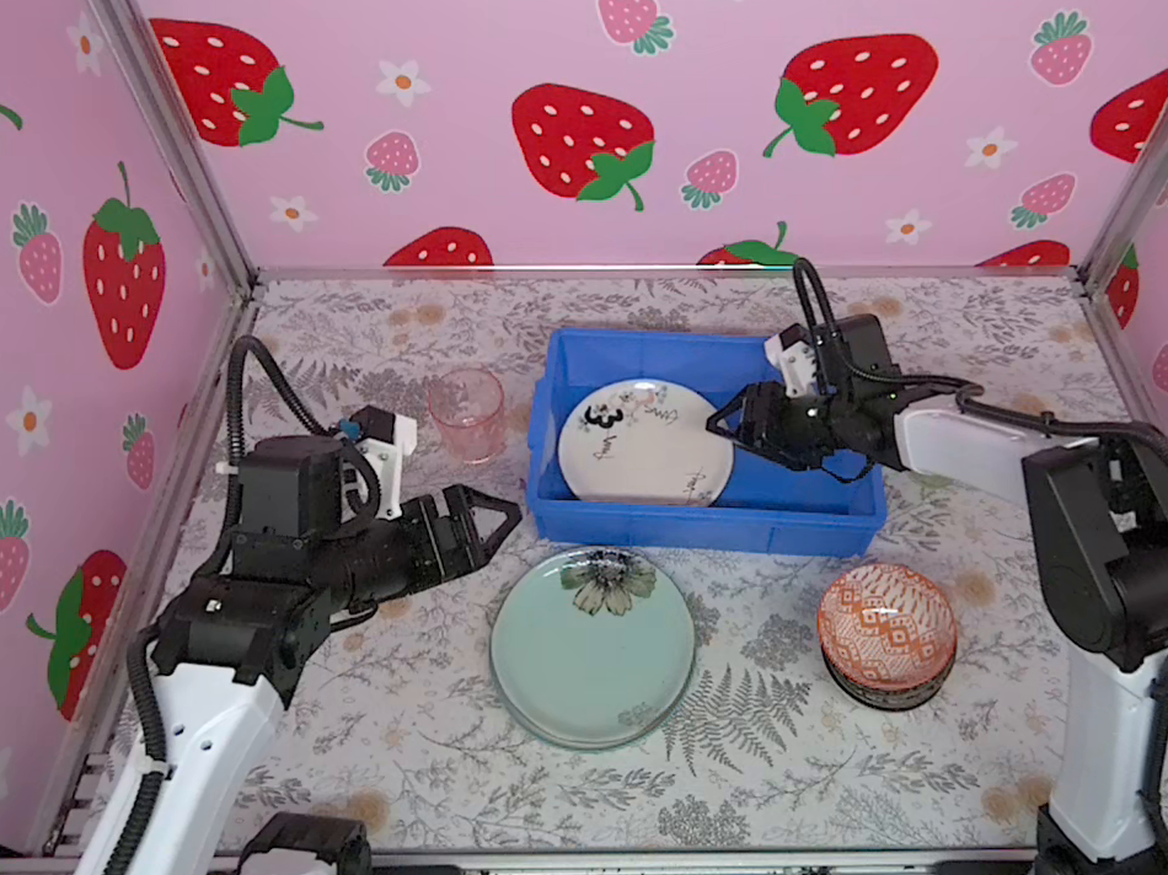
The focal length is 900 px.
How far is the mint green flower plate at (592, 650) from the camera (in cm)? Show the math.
Edges: (486, 650), (698, 650)
True size ≈ 20.9 cm
Size in pixels = 698 - 486 = 212 px
Depth = focal length * true size / size in pixels = 900 * 20.9 / 212 = 88.7 cm
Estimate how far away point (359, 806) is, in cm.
81.8
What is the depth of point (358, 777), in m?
0.832
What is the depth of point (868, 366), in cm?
82.7
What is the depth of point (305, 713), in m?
0.869
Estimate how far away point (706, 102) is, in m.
1.082
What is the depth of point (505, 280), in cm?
123.6
